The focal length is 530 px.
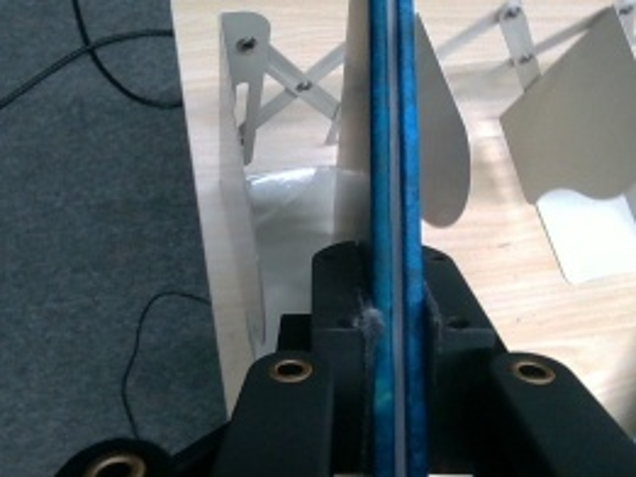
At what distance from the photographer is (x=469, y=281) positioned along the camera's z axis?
396 mm

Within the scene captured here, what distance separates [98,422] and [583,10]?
3.046ft

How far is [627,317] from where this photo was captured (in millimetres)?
410

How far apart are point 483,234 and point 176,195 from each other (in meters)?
0.772

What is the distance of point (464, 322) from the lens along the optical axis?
78 millimetres

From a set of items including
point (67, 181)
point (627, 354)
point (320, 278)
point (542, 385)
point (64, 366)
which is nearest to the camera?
point (542, 385)

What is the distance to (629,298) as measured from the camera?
0.416 meters

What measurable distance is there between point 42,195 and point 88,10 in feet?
1.432

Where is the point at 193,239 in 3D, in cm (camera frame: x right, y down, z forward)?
(-24.1, 0.3, 103.8)

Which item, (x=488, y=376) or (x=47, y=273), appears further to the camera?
(x=47, y=273)

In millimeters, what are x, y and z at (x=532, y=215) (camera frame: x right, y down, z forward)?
(174, -19, 424)

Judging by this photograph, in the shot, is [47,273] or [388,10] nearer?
[388,10]

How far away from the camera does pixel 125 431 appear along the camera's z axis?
0.917m

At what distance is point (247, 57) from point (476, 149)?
9.43 inches

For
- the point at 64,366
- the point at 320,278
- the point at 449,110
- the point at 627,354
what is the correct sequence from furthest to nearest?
the point at 64,366, the point at 627,354, the point at 449,110, the point at 320,278

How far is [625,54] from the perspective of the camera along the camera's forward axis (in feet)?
0.967

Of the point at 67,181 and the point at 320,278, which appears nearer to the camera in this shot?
the point at 320,278

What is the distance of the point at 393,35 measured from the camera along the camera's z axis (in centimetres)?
9.7

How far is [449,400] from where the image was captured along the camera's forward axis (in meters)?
0.077

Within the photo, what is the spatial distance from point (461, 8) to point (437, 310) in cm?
47.0

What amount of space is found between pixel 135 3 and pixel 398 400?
4.271 ft

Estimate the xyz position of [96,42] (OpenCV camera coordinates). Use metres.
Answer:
(-0.469, -0.415, 1.138)

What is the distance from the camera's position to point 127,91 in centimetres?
111.4
